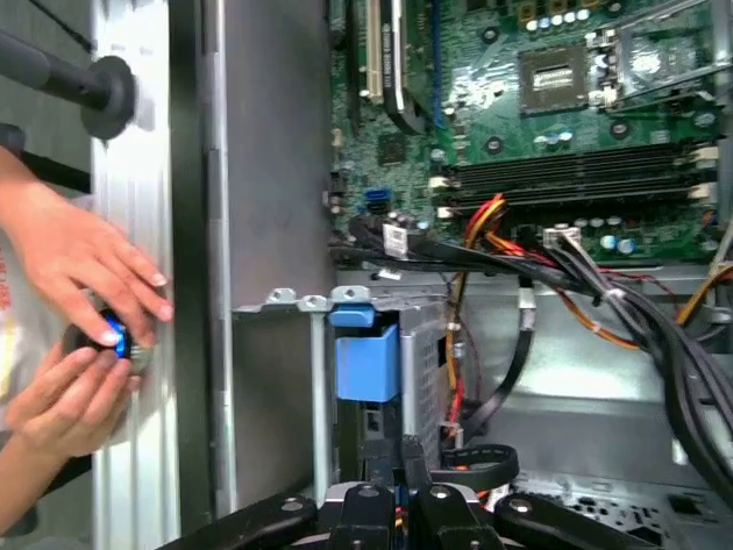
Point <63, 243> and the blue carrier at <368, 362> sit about 368 millimeters from each other.
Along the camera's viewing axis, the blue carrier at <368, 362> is 190 millimeters out.
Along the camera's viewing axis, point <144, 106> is 450 millimeters out.
